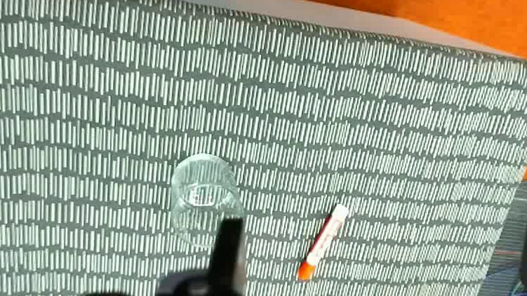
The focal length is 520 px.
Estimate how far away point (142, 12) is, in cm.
54.6
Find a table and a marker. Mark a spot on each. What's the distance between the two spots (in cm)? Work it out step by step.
Table: at (282, 135), depth ≈ 64.0 cm
Marker: at (324, 239), depth ≈ 70.1 cm
Gap across the image ≈ 14.8 cm
Depth gap = 70.1 - 64.0 = 6.1 cm
Distance = √(gap across the image² + depth gap²) = √(14.8² + 6.1²) = 16.0 cm
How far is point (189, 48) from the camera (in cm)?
57.0
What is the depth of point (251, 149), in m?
0.645
